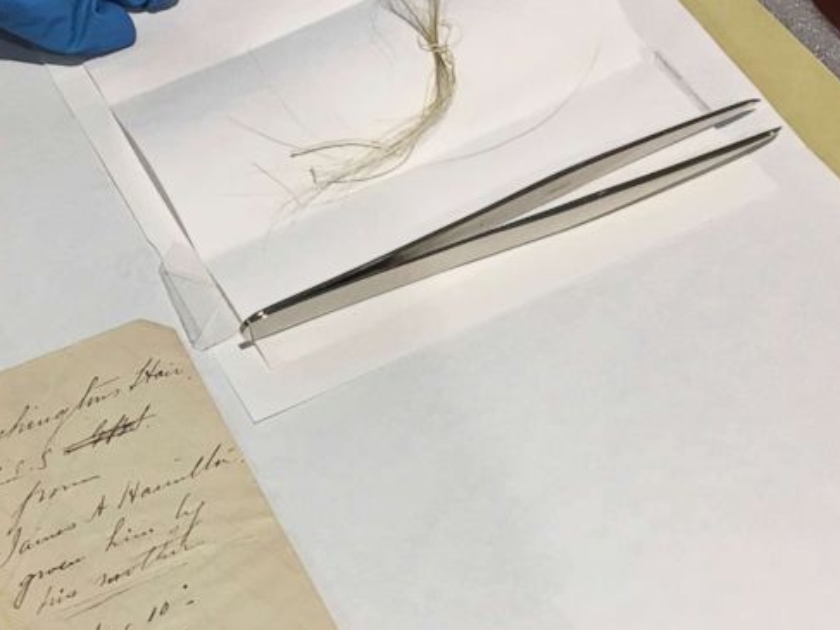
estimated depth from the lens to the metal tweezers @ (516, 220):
426 millimeters
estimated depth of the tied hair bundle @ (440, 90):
442 millimeters
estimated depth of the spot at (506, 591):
387 millimeters
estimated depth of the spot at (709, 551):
390 millimeters
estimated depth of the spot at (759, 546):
391 millimeters
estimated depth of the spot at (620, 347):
415 millimeters
